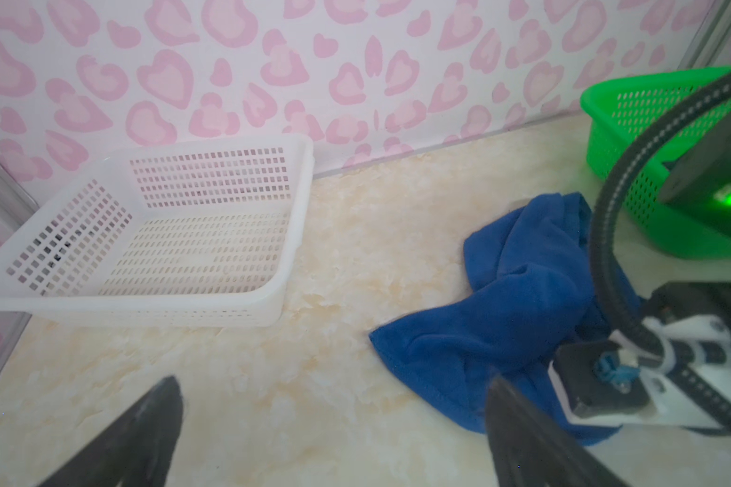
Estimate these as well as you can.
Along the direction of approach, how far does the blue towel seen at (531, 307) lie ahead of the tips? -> Around 156 millimetres
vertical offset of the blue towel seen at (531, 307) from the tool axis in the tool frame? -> 109 millimetres down
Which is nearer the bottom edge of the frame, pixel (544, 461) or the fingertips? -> Pixel (544, 461)
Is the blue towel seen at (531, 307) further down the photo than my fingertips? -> No
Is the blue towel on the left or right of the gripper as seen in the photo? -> Right
